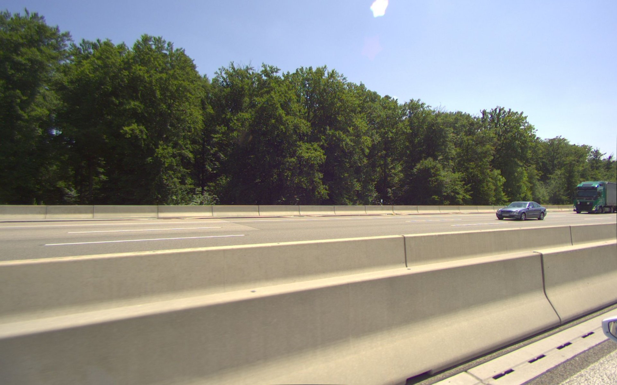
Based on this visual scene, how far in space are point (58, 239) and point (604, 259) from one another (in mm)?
13728

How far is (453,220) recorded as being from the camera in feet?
73.1

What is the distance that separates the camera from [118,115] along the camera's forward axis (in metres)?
42.3

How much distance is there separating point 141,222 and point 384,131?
61273 millimetres

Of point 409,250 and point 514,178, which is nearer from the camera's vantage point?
point 409,250

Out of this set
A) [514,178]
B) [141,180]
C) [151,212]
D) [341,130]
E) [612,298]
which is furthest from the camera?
[514,178]

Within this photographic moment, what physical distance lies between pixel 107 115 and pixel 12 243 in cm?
3318

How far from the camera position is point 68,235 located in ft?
36.6

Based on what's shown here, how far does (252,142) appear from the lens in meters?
43.1

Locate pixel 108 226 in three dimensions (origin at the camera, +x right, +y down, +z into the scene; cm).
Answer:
(-924, 140, 1447)

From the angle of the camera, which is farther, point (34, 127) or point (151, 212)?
point (34, 127)

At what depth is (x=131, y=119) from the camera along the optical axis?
3638 cm

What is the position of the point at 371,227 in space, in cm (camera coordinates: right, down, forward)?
(311, 160, 1615)

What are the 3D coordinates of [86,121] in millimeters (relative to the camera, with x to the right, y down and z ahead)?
(-27175, -8562, 38357)

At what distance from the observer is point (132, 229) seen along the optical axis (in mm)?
13297

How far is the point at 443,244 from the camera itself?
5786 millimetres

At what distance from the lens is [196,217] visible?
21.4 metres

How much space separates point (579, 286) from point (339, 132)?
44.3 metres

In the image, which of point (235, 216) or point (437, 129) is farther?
point (437, 129)

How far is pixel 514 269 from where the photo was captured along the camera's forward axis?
3.66 m

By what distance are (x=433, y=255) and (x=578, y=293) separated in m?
1.98

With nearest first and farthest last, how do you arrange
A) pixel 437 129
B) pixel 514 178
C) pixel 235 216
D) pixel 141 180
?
pixel 235 216, pixel 141 180, pixel 437 129, pixel 514 178

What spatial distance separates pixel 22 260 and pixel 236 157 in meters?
38.9
